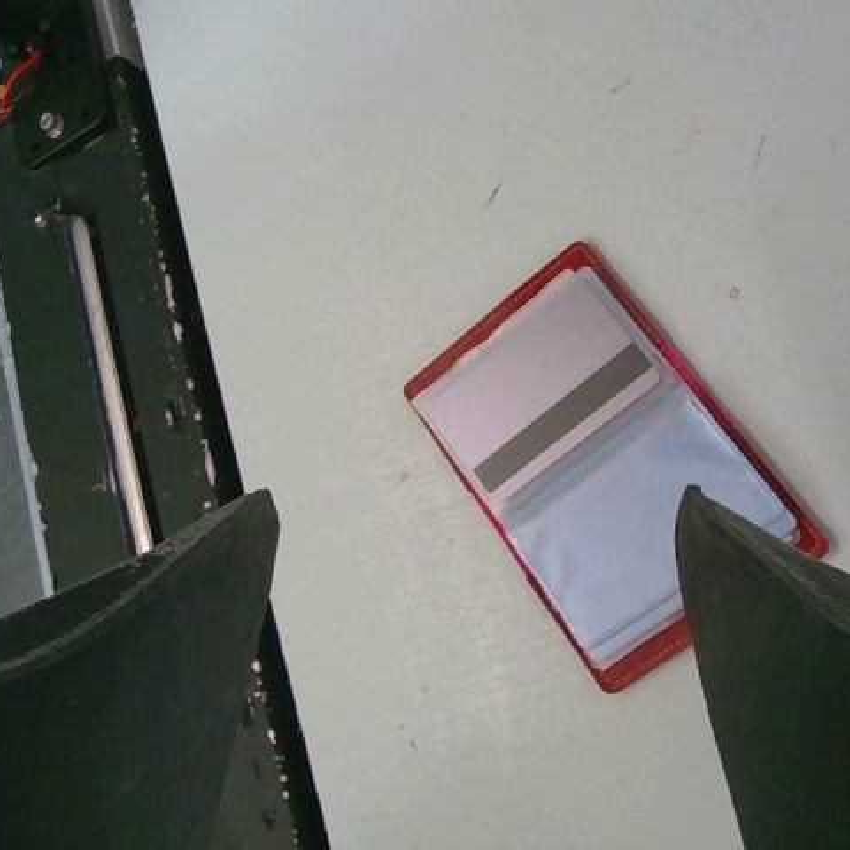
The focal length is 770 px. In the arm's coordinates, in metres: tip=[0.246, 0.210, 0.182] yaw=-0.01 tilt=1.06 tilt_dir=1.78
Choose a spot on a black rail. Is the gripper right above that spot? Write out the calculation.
Black rail: at (105, 355)
Where the gripper would land: (623, 516)
Error right in the picture ≈ -0.286 m
Error up in the picture ≈ 0.088 m
Picture right, in the arm's axes = (cos(yaw), sin(yaw)) = (cos(-0.01), sin(-0.01)) = (1.000, -0.010)
Picture up, in the arm's axes = (-sin(yaw), cos(yaw)) = (0.010, 1.000)
Move = error right · picture right + error up · picture up = -0.286 · (1.000, -0.010) + 0.088 · (0.010, 1.000) = (-0.285, 0.091) m
New position = tip + move = (0.246, 0.210) + (-0.285, 0.091) = (-0.039, 0.301) m
Distance to move = √((-0.285)² + 0.091²) = 0.299 m
Lined up (within 0.02 m)? 0.299 ≥ 0.02, so no
